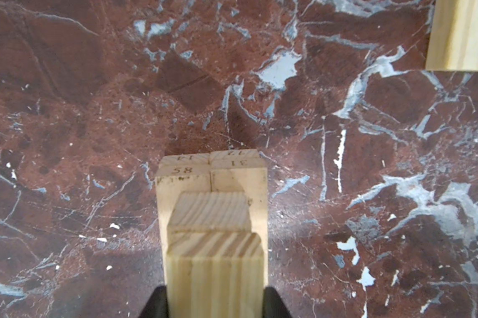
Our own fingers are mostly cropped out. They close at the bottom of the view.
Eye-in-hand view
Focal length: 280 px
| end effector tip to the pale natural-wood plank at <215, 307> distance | 0.7 in. |
